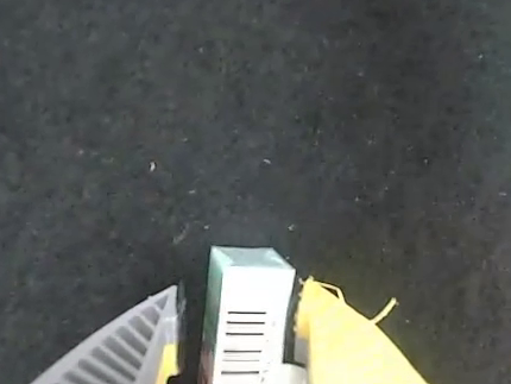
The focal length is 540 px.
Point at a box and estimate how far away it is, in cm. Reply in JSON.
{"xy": [240, 369], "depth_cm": 11.6}
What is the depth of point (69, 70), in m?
0.114
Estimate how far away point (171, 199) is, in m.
0.127
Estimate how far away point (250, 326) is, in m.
0.115
